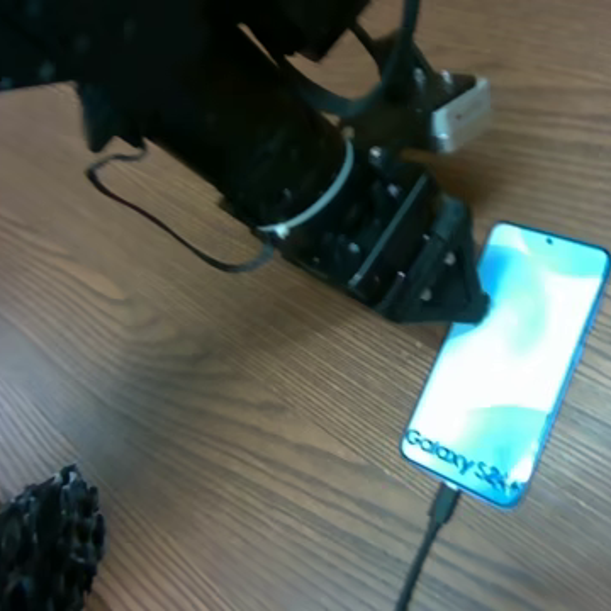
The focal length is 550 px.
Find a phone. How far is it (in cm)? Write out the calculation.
Position in the image: (474, 440)
Edge pixels: (455, 485), (556, 236)
Size in pixels = √((556 - 455)² + (485 - 236)²) = 269 px
Physical size ≈ 15.9 cm
Distance = focal length · physical size / size in pixels = 550 · 15.9 / 269 = 32.5 cm
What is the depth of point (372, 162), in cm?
26.1
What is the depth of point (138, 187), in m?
0.490
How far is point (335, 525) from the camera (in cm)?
33.8
